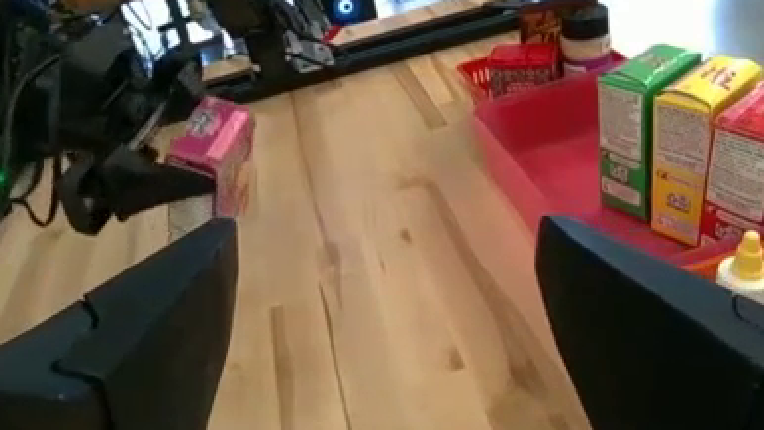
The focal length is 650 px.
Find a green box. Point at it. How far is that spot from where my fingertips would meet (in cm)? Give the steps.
Where the fingertips would meet: at (402, 250), depth ≈ 10.9 cm
Green box: at (646, 74), depth ≈ 47.2 cm
Forward = object depth - fingertip depth = 47.2 - 10.9 = 36.3 cm
Right of the fingertips ≈ 21.5 cm
Down from the fingertips ≈ -6.7 cm
Straight-line distance = √(forward² + right² + down²) = √(36.3² + 21.5² + (-6.7)²) = 42.7 cm
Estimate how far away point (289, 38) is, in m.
0.885
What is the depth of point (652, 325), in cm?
7.5
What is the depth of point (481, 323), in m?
0.469
